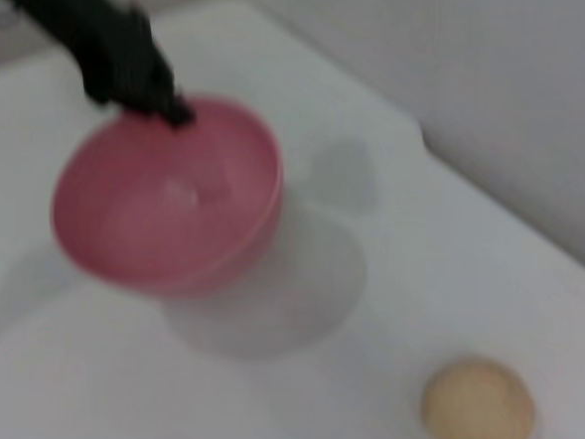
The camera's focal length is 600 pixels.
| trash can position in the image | No trash can in this image. |
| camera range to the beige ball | 33 centimeters. |
